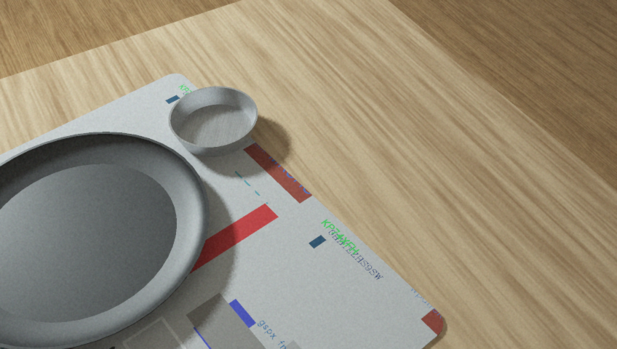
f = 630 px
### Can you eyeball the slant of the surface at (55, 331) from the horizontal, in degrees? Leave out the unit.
16

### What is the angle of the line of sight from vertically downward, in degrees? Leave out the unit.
42

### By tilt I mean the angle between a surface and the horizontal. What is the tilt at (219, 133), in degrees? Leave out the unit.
0

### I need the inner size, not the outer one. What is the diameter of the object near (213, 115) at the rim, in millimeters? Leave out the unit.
80

